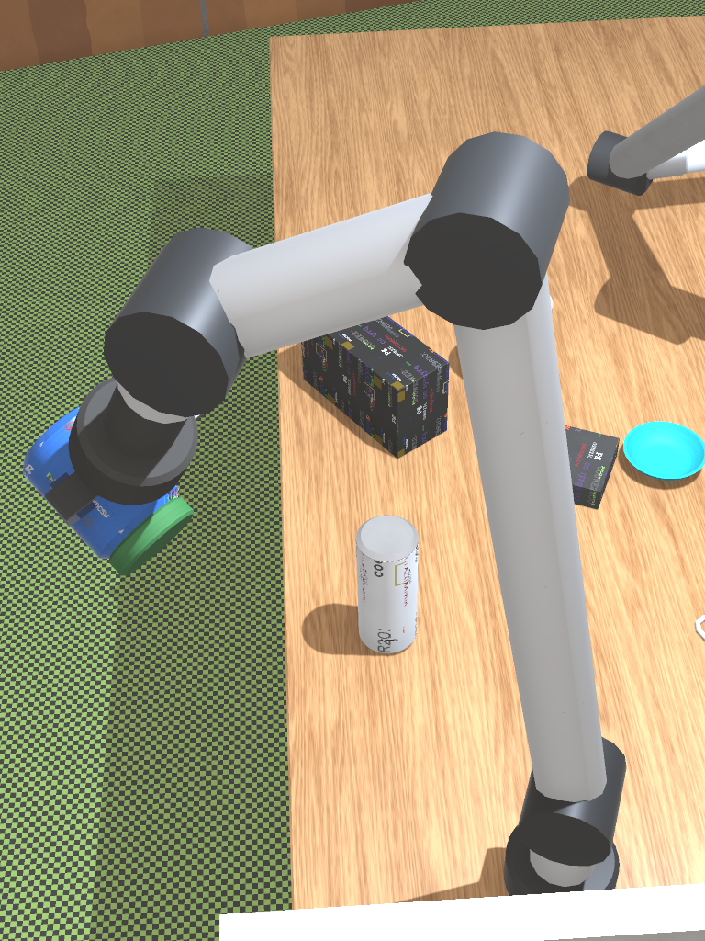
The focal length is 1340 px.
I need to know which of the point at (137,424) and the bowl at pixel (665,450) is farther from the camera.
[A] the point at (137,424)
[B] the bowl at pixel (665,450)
B
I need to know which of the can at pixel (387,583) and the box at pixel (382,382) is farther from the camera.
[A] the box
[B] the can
A
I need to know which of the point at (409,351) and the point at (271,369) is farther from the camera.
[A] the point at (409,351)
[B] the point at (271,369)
B
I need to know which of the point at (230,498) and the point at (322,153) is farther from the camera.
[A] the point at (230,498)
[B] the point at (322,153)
A
